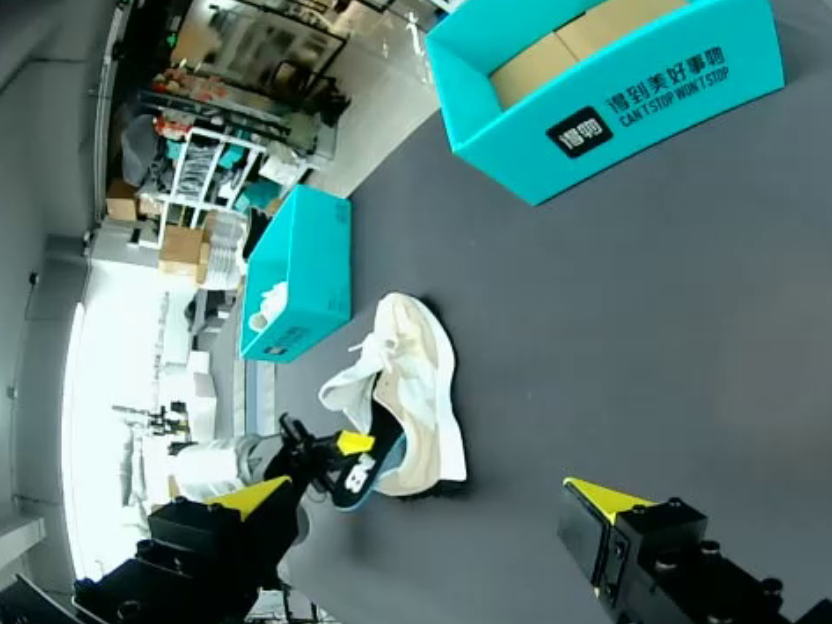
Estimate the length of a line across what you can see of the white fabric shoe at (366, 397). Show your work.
Actual size ≈ 15.9 cm
Endpoints: (322, 402), (448, 389)
Size in pixels = √((448 - 322)² + (402 - 389)²) = 127 px
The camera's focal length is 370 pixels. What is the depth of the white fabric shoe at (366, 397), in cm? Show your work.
Depth = focal length × actual size / size in pixels = 370 × 15.9 / 127 = 46.3 cm
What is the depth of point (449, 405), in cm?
46.8
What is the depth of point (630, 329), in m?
0.317
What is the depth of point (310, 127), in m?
2.928
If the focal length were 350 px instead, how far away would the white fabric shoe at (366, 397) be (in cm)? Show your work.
Depth = focal length × actual size / size in pixels = 350 × 15.9 / 127 = 43.8 cm
